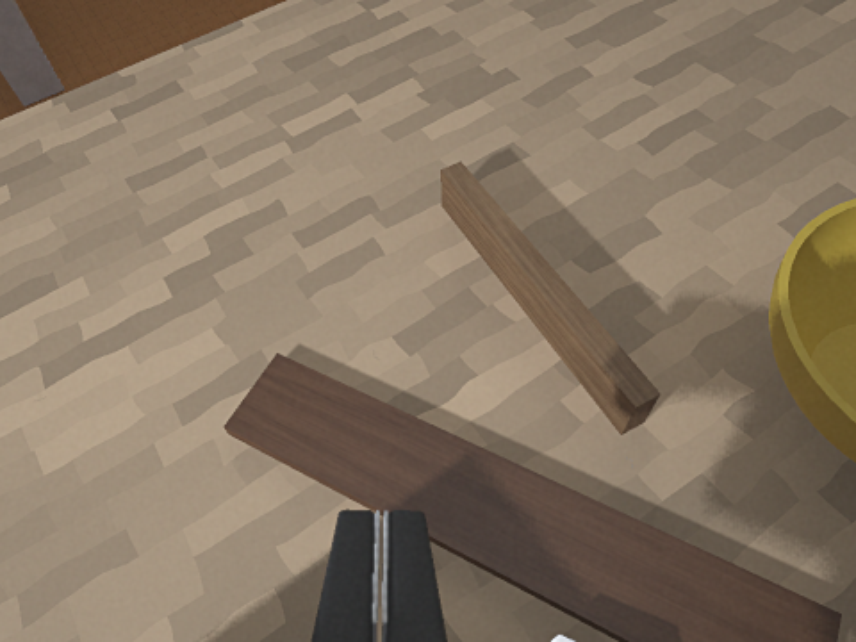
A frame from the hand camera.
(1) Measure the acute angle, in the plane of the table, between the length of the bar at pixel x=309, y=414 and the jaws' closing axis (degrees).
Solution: 28
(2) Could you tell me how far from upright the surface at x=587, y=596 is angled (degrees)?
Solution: 90
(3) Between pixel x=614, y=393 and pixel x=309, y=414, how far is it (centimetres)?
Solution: 9.1
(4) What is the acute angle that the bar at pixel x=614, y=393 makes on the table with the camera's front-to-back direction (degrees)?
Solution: 25
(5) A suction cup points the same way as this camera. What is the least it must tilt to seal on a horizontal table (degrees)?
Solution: 34
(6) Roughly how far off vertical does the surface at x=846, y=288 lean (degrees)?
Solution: 40
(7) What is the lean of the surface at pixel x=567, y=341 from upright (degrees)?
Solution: 1
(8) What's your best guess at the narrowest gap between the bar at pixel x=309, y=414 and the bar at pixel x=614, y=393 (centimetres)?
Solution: 2.4
